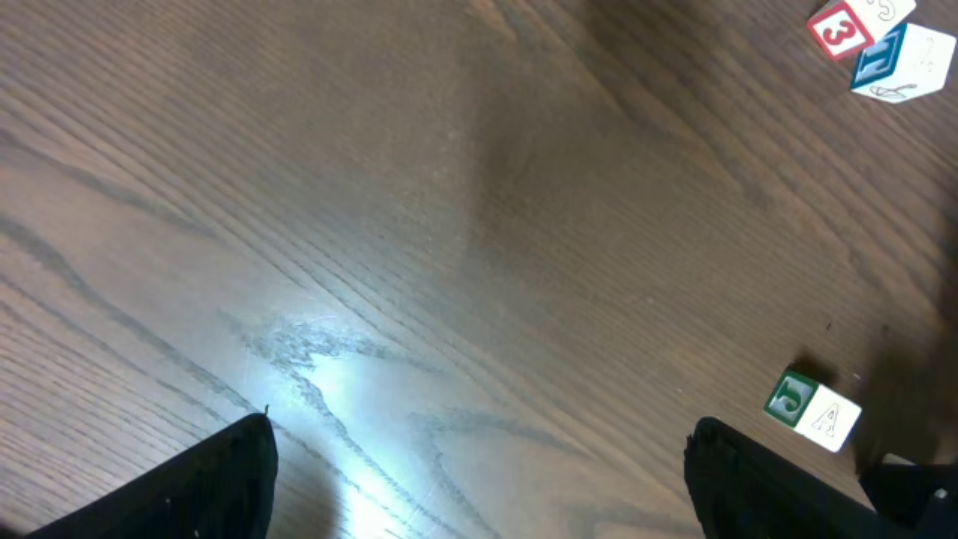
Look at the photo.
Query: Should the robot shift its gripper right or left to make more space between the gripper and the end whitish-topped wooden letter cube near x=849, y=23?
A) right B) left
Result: B
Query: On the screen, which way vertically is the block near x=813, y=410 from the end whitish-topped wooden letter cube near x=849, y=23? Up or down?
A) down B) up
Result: A
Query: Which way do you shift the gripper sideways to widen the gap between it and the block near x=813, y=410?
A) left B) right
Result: A
